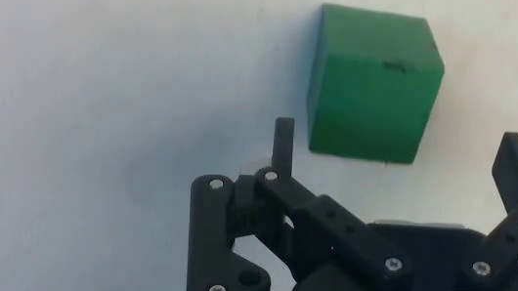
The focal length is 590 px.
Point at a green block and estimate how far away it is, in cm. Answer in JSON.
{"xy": [371, 81], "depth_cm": 24.8}
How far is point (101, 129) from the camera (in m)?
0.323
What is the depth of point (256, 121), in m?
0.320
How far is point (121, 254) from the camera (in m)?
0.384
